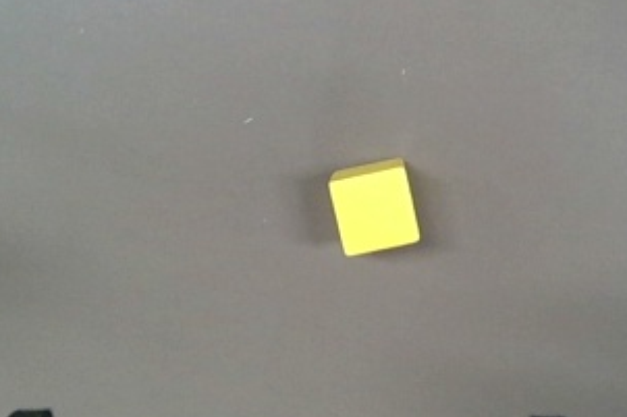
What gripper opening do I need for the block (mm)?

53 millimetres

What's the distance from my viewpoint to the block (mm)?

511 millimetres

